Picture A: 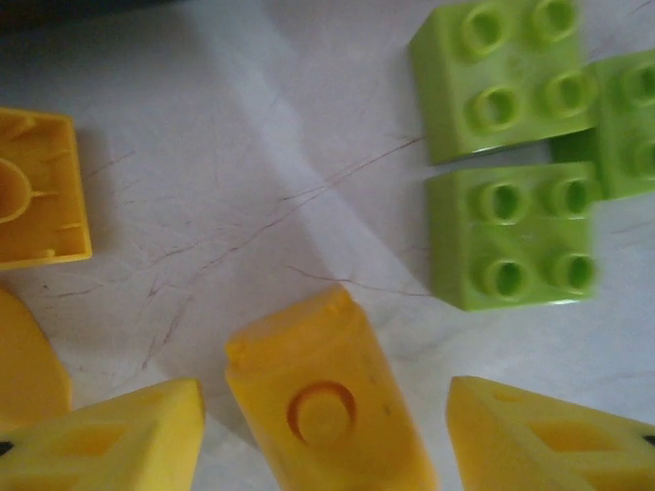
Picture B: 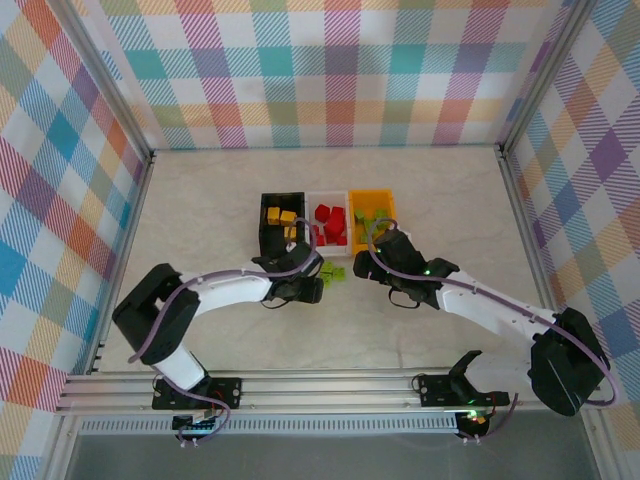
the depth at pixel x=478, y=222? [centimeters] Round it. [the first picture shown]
9
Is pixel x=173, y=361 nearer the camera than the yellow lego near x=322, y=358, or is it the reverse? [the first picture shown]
yellow lego near x=322, y=358
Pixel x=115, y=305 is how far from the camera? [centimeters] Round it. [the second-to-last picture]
10
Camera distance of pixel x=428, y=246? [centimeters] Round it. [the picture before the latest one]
11
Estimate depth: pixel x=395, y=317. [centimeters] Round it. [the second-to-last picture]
11
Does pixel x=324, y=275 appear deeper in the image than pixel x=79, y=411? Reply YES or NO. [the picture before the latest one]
YES
